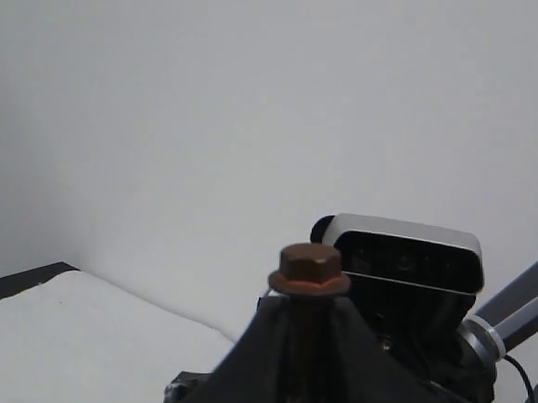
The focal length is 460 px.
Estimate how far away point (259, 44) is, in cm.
62.0
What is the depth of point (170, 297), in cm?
76.4
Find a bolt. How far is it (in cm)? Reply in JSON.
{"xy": [308, 268], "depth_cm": 10.5}
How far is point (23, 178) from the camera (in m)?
0.789
